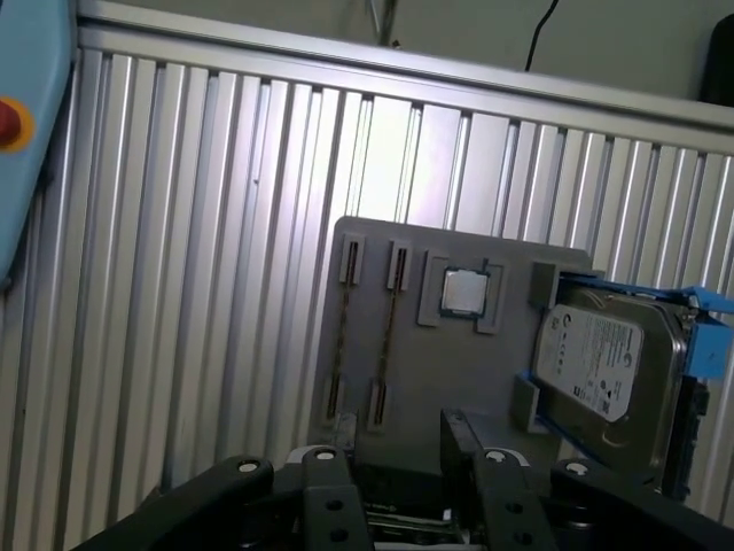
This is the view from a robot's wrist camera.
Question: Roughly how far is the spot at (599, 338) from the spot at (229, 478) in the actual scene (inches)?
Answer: About 9.9 inches.

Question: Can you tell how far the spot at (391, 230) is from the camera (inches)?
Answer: It's 13.8 inches away.

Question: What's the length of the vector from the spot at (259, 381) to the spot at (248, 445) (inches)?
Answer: Close to 2.1 inches.

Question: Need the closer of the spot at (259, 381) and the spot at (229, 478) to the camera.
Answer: Going with the spot at (229, 478).

